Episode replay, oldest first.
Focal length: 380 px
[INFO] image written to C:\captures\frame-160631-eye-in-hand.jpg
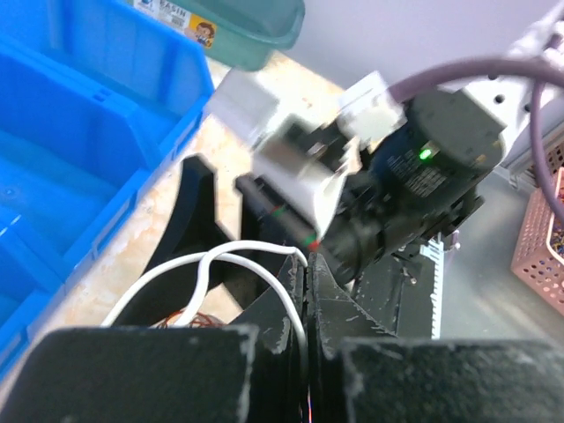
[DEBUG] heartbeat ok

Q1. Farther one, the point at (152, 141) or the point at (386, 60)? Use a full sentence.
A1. Of the pair the point at (152, 141) and the point at (386, 60), the one farther out is the point at (386, 60).

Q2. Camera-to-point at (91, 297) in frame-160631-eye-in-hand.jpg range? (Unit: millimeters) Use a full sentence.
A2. The distance from the camera to the point at (91, 297) in frame-160631-eye-in-hand.jpg comes out to 372 millimetres.

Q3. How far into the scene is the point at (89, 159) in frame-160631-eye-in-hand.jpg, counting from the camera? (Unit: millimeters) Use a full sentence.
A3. The range from the camera to the point at (89, 159) in frame-160631-eye-in-hand.jpg is 425 millimetres.

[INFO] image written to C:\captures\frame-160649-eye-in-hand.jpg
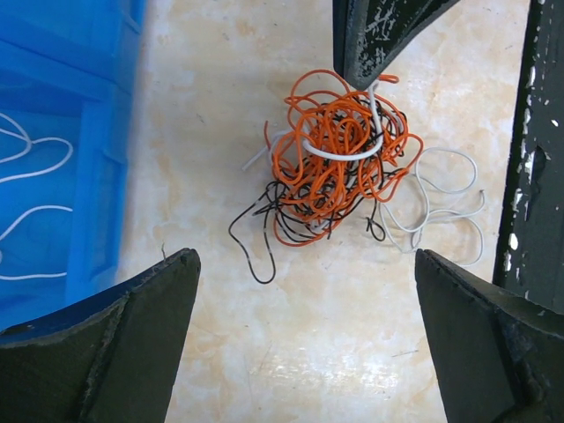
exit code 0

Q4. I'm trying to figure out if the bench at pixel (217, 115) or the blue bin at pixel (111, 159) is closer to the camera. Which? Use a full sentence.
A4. The nearer to the camera, of the bench at pixel (217, 115) and the blue bin at pixel (111, 159), is the blue bin.

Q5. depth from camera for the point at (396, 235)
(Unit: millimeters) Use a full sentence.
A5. The point at (396, 235) has a depth from the camera of 276 millimetres.

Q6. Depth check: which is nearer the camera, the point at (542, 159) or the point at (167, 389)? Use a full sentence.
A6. In this photo, of the point at (542, 159) and the point at (167, 389), the one closer to the camera is the point at (167, 389).

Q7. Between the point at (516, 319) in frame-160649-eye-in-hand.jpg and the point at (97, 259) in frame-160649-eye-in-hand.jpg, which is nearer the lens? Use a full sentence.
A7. Looking at the point at (97, 259) in frame-160649-eye-in-hand.jpg and the point at (516, 319) in frame-160649-eye-in-hand.jpg, what sits nearer the lens is the point at (516, 319) in frame-160649-eye-in-hand.jpg.

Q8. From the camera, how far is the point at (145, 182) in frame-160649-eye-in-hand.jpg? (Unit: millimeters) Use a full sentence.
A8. The point at (145, 182) in frame-160649-eye-in-hand.jpg is at a depth of 275 millimetres.

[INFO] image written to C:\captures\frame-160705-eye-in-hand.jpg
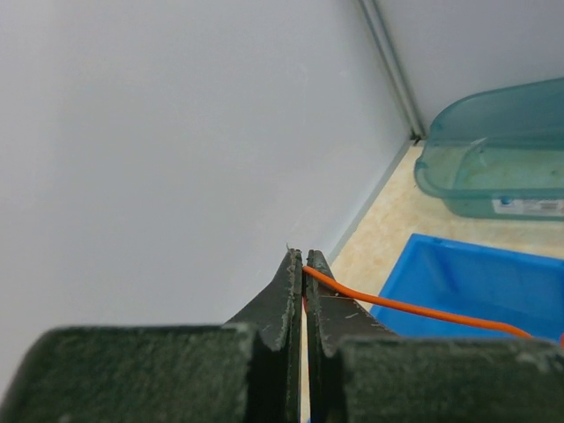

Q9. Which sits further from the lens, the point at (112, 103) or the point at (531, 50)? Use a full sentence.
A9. Checking the point at (531, 50) against the point at (112, 103), the farther from the camera turns out to be the point at (531, 50).

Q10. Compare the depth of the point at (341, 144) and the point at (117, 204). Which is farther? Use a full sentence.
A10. Comparing the point at (117, 204) and the point at (341, 144), the more distant object is the point at (341, 144).

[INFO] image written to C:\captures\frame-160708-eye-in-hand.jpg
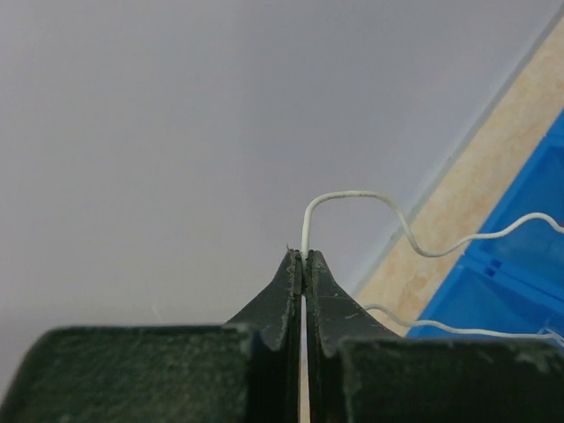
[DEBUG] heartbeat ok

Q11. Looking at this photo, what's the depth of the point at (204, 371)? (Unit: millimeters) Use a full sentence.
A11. From the lens, the point at (204, 371) is about 32 millimetres away.

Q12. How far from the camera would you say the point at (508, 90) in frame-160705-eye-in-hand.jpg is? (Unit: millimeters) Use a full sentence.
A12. The distance from the camera to the point at (508, 90) in frame-160705-eye-in-hand.jpg is 608 millimetres.

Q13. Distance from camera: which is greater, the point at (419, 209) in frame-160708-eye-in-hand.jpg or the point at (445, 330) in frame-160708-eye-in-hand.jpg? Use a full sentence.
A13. Of the two, the point at (419, 209) in frame-160708-eye-in-hand.jpg and the point at (445, 330) in frame-160708-eye-in-hand.jpg, the farther is the point at (419, 209) in frame-160708-eye-in-hand.jpg.

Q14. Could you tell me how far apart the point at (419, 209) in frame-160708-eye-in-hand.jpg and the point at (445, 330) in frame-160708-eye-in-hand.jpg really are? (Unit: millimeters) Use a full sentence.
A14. The point at (419, 209) in frame-160708-eye-in-hand.jpg and the point at (445, 330) in frame-160708-eye-in-hand.jpg sit about 270 millimetres from each other.

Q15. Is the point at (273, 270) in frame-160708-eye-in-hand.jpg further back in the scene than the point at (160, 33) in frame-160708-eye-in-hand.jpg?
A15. Yep.

